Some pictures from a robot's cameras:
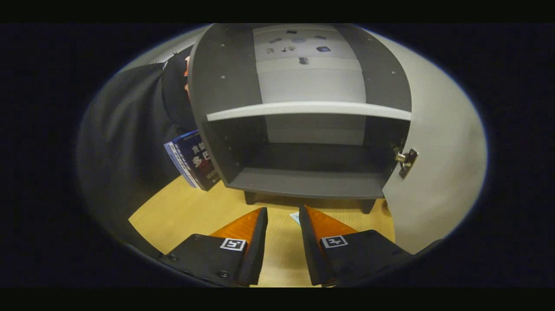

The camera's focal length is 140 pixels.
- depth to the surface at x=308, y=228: 0.099 m
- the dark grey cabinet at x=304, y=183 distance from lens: 0.342 m
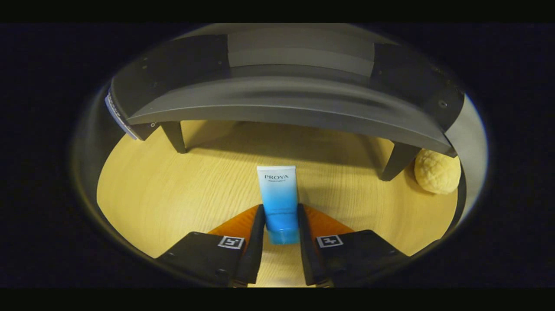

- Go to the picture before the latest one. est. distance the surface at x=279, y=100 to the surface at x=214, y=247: 0.512 m
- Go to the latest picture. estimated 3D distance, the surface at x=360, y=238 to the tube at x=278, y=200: 0.082 m
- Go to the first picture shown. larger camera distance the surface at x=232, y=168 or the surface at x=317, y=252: the surface at x=232, y=168
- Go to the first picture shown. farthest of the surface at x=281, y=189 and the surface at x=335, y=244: the surface at x=281, y=189
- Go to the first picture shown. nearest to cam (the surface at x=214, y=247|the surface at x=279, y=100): the surface at x=214, y=247
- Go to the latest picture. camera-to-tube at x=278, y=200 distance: 0.127 m
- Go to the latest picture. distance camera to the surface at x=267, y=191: 0.127 m
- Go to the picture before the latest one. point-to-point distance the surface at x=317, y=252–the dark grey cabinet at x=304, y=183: 0.277 m
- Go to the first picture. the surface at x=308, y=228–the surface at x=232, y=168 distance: 0.320 m
